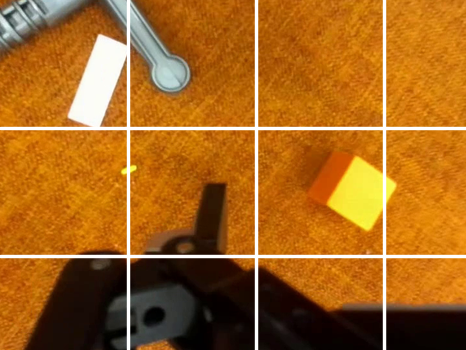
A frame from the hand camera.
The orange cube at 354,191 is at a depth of 8.1 inches.
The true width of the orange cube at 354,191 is 1.3 inches.
